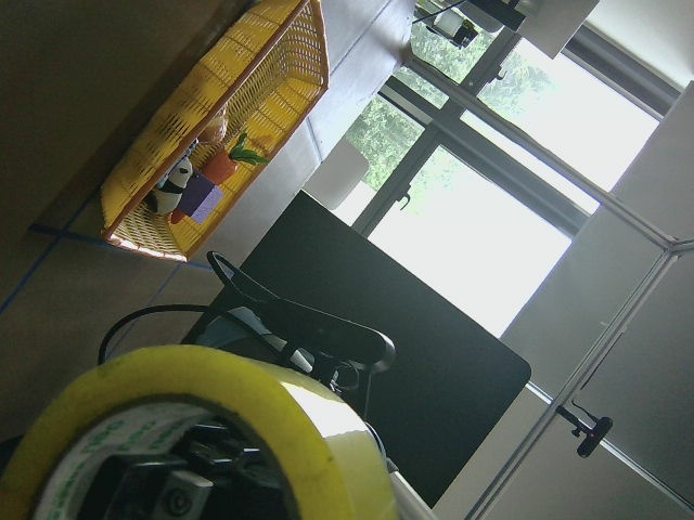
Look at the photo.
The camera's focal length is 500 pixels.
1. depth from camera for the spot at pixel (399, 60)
It's 1.441m away.
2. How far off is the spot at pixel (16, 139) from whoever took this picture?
Depth: 0.468m.
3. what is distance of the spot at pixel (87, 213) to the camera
Its depth is about 0.641m.
